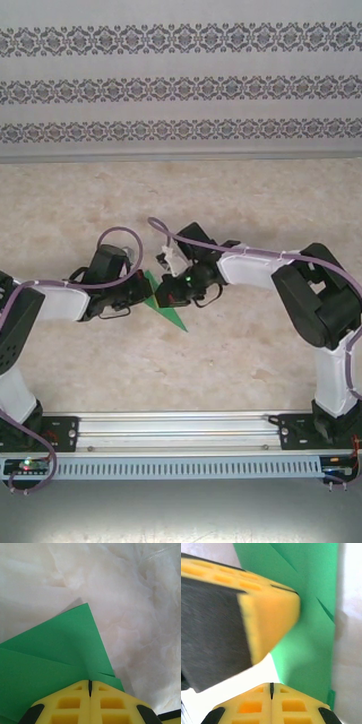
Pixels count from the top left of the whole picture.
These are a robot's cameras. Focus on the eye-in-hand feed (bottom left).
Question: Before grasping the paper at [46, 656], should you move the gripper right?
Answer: No.

